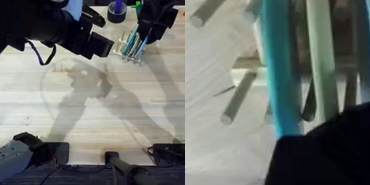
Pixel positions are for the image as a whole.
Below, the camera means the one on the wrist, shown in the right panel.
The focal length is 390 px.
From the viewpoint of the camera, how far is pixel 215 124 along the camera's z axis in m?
0.351

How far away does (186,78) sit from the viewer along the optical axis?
0.332 meters

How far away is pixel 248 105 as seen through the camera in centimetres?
33.5

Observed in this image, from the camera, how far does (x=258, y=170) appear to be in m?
0.370

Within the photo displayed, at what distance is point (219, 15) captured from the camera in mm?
298

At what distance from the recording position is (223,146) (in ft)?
1.189

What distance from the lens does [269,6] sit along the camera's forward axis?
210 millimetres
